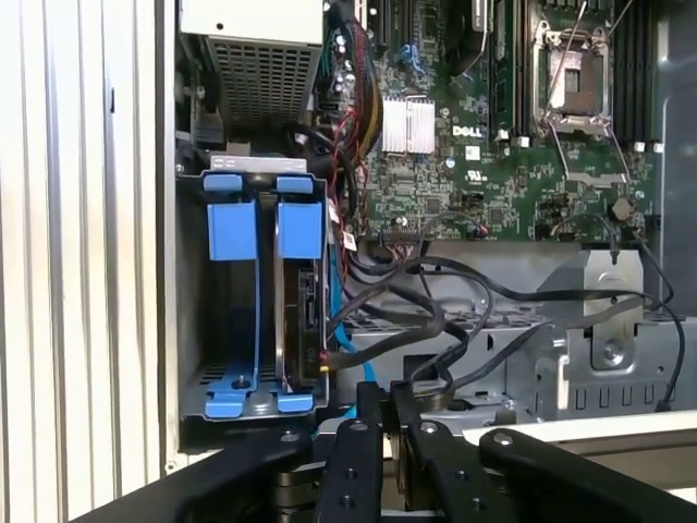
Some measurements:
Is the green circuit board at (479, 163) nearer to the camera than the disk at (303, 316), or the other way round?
disk
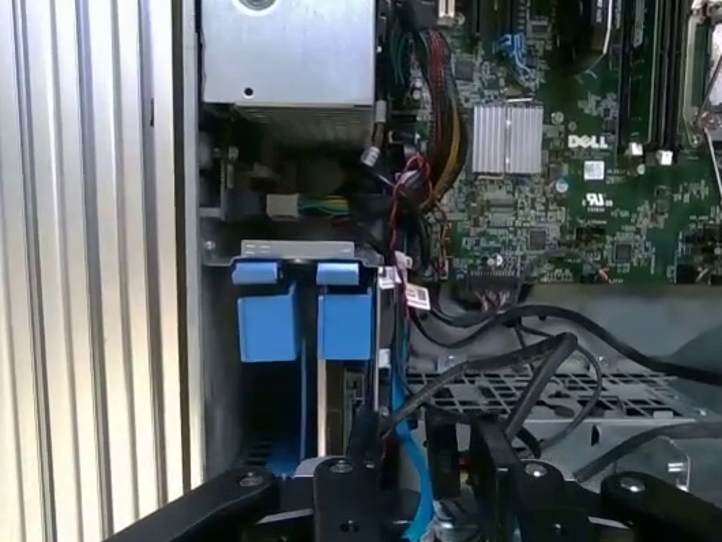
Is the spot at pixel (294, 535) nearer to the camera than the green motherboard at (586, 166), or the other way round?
spot at pixel (294, 535)
